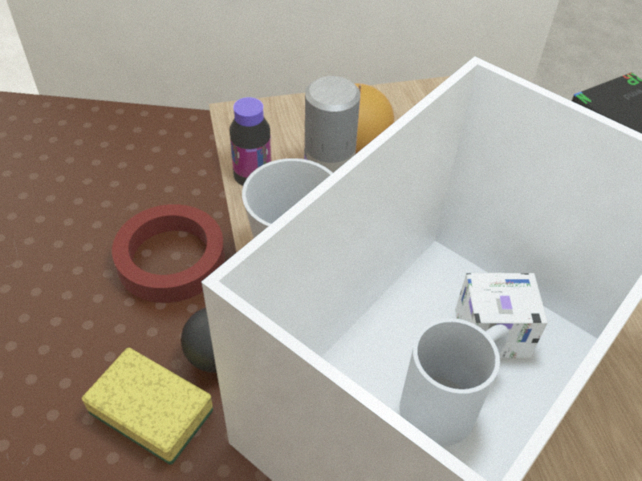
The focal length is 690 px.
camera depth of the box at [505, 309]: 0.591 metres.
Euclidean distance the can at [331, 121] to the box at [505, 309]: 0.235 metres.
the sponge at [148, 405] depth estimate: 0.561 metres.
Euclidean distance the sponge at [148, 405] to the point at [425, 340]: 0.229 metres.
